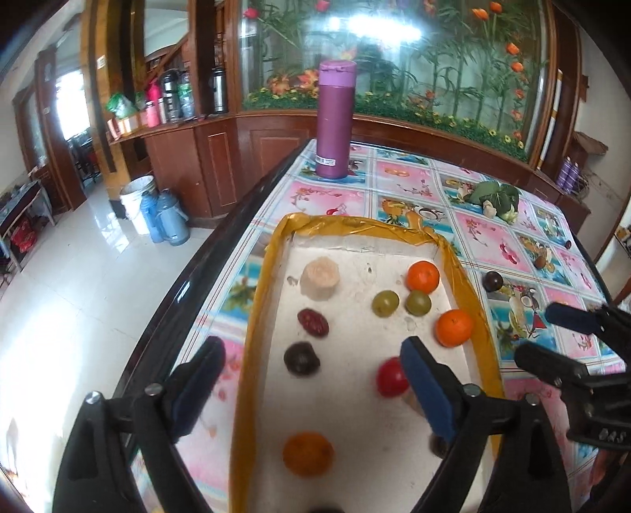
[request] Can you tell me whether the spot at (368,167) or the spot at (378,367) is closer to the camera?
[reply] the spot at (378,367)
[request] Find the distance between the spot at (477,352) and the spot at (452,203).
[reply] roughly 12.5 inches
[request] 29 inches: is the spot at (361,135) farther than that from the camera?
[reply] yes
